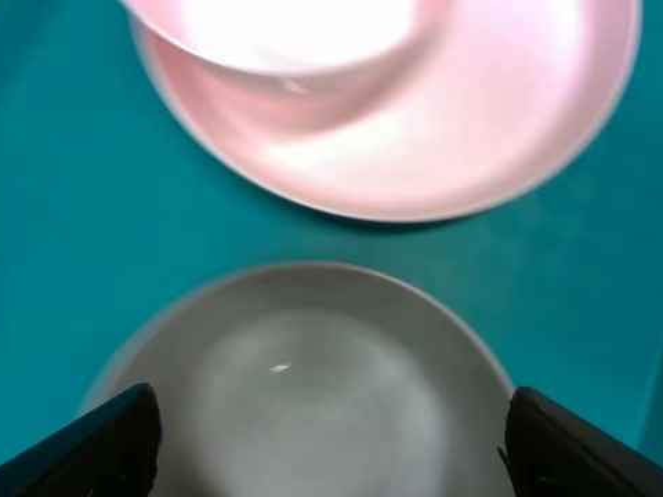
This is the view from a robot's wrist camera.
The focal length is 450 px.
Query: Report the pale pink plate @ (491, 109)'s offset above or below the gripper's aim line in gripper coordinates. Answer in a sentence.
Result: Go 48 mm up.
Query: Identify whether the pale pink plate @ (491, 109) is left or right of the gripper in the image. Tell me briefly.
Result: Right!
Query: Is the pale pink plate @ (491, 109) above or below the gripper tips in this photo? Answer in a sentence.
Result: In the photo, the pale pink plate @ (491, 109) is above the gripper tips.
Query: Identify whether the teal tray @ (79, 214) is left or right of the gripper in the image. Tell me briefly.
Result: Left!
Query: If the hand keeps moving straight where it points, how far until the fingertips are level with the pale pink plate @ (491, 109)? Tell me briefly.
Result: The pale pink plate @ (491, 109): 104 mm.
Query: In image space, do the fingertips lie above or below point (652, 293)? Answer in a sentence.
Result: The fingertips appear below point (652, 293) in the image.
